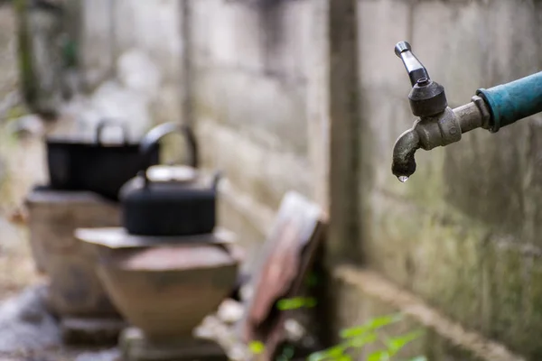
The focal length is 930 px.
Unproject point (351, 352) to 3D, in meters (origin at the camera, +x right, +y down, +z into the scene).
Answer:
(0.38, 0.80, 4.34)

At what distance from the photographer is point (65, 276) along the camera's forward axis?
5.57 meters

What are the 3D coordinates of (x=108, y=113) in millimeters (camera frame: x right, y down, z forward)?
(-1812, -752, 10383)

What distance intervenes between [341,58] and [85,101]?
7.22m

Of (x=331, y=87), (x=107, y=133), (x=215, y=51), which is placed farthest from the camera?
(x=107, y=133)

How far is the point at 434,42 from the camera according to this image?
12.1ft

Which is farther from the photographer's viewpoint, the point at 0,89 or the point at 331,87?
the point at 0,89

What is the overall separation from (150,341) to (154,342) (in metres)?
0.02

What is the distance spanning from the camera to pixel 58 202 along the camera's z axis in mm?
5512

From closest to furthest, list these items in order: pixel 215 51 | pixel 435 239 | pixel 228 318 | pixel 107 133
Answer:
1. pixel 435 239
2. pixel 228 318
3. pixel 215 51
4. pixel 107 133

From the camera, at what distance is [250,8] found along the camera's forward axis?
6406 millimetres

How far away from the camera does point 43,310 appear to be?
5785 mm

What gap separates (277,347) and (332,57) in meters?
1.44

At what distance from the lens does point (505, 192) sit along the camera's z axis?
3164mm

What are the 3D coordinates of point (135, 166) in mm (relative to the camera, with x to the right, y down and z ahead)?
(-812, -84, 5586)

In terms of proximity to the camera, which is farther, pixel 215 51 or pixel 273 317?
pixel 215 51

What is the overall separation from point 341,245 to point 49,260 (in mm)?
1957

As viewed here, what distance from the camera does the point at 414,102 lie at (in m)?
1.74

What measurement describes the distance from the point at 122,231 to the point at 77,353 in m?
0.90

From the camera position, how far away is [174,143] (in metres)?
9.17

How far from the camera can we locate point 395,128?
4141 millimetres

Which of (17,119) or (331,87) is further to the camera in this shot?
(17,119)

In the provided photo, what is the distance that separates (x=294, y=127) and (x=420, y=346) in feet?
6.92
